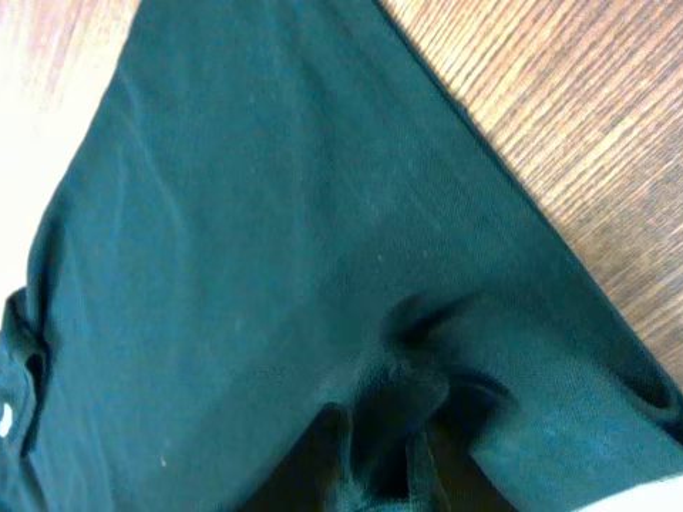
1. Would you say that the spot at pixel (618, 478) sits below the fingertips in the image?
yes
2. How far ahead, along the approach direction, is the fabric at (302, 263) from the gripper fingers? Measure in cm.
about 12.5 centimeters
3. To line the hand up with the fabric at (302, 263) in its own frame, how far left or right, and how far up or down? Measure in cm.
left: 3.7 centimeters, then down: 2.4 centimeters
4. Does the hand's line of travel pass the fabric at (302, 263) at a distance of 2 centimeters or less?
no
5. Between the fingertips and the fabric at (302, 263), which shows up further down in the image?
the fingertips
